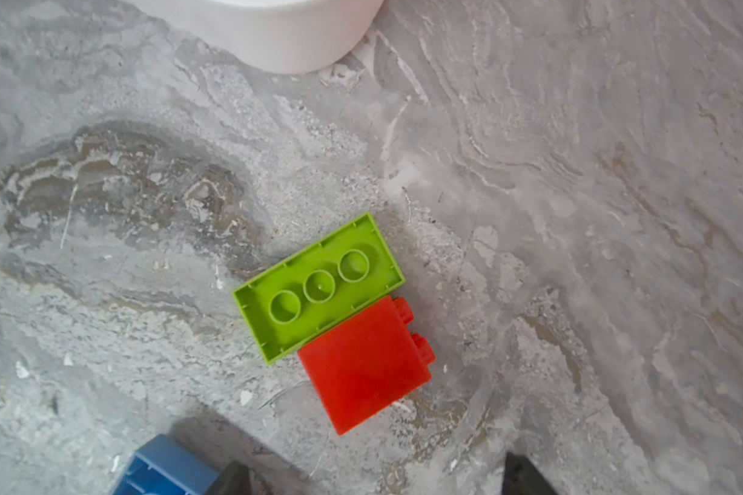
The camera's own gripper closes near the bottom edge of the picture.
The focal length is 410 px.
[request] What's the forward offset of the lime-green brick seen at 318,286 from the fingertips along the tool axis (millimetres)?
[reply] The forward offset of the lime-green brick seen at 318,286 from the gripper's fingertips along the approach axis is 84 millimetres.
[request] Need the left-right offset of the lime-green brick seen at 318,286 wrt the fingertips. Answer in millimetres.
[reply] Relative to the jaws, the side-to-side position of the lime-green brick seen at 318,286 is 20 millimetres to the left.
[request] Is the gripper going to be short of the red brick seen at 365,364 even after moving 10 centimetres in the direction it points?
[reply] No.
